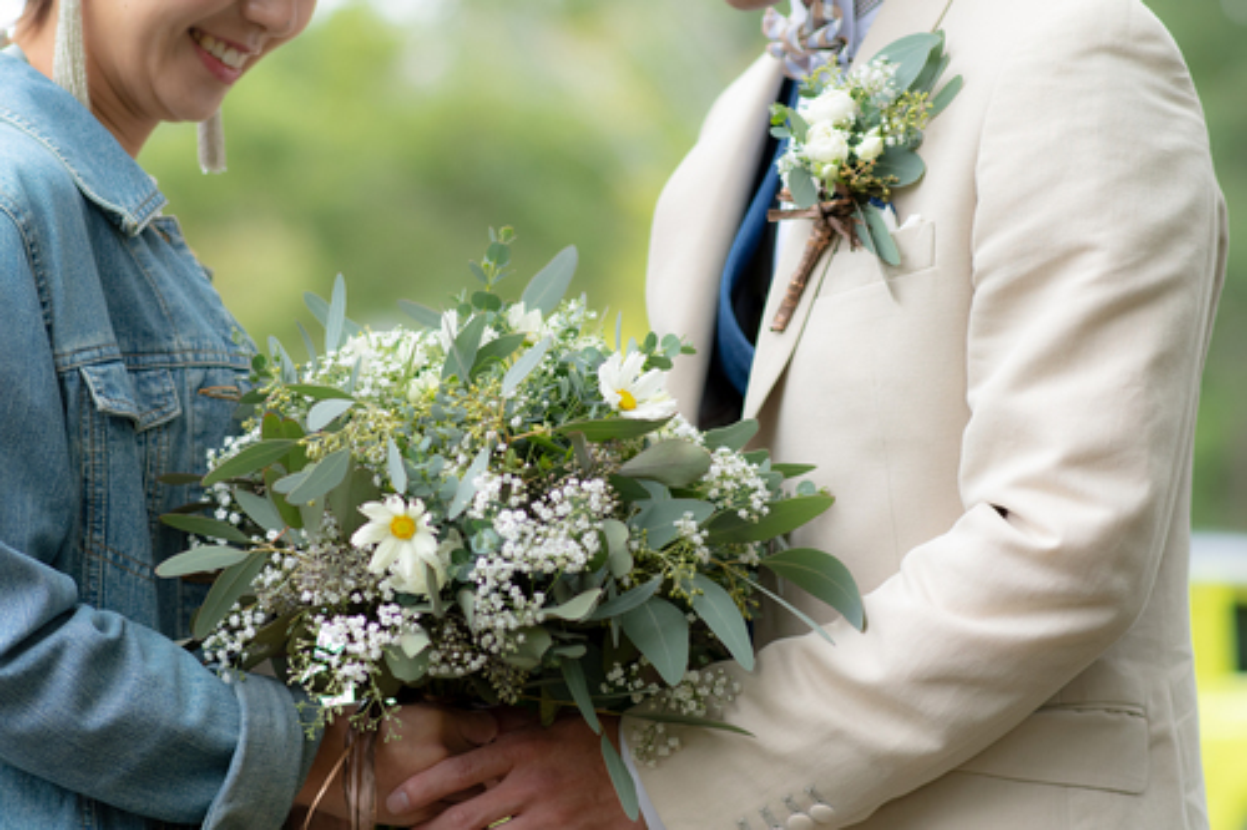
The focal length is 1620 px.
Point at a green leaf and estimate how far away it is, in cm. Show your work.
Location: (769, 522)
Endpoints: (709, 534), (834, 499)
Apparent size = √((834 - 709)² + (534 - 499)²) = 130 px
Actual size ≈ 7.1 cm
Distance from the camera = focal length · actual size / apparent size = 1620 · 7.1 / 130 = 88.5 cm
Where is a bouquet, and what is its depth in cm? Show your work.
Location: (495, 519)
Endpoints: (170, 514), (844, 569)
Apparent size = √((844 - 170)² + (569 - 514)²) = 676 px
Actual size ≈ 35.0 cm
Distance from the camera = focal length · actual size / apparent size = 1620 · 35.0 / 676 = 83.9 cm
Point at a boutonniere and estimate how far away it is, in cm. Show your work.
Location: (856, 148)
Endpoints: (771, 330), (914, 36)
Apparent size = √((914 - 771)² + (330 - 36)²) = 327 px
Actual size ≈ 18.8 cm
Distance from the camera = focal length · actual size / apparent size = 1620 · 18.8 / 327 = 93.1 cm
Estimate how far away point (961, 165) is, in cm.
89.8
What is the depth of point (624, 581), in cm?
83.3
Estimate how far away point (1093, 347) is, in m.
0.838
